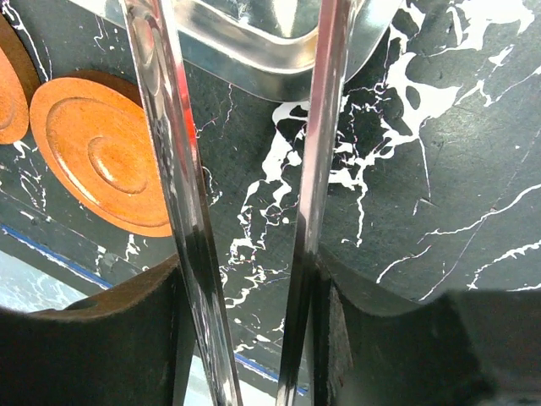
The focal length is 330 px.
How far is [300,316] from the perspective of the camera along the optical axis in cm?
10.8

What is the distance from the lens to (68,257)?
12.97 inches

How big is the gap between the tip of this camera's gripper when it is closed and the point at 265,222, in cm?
5.1

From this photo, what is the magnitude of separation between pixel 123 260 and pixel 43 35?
0.606 ft

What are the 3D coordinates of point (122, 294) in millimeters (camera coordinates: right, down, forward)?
(-36, 21, 80)

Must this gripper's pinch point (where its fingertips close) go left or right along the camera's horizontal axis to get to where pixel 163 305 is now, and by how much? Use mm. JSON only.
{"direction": "left", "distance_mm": 18}

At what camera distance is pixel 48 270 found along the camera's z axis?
1.185 ft

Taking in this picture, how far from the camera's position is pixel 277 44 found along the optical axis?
0.128 metres

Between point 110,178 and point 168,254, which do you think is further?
point 168,254

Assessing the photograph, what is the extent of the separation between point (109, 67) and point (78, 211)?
5.57 inches

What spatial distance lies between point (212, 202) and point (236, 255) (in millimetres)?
47

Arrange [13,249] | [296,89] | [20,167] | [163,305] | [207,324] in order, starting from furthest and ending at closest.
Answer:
1. [13,249]
2. [20,167]
3. [296,89]
4. [207,324]
5. [163,305]

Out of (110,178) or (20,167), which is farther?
(20,167)

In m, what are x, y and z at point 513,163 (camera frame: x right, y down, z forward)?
(0.097, -0.017, 0.131)

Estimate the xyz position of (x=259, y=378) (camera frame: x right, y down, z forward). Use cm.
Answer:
(-1.2, 19.0, 36.5)

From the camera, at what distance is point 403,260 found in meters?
0.184

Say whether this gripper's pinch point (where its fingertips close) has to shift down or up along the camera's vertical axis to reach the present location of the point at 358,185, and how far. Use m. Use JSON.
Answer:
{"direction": "up", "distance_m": 0.027}

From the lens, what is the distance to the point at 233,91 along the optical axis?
0.150 metres

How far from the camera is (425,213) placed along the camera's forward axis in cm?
15.9

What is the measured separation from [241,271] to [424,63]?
0.578 feet

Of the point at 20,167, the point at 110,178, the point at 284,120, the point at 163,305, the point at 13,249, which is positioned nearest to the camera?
the point at 163,305

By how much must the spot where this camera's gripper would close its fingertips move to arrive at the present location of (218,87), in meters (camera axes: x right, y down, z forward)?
(-0.016, -0.071, 0.002)

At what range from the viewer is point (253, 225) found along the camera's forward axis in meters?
0.205

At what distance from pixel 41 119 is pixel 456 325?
0.730 ft

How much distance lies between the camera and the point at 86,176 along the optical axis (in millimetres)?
213

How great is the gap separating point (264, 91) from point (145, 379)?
10.8 centimetres

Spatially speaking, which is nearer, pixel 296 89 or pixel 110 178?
pixel 296 89
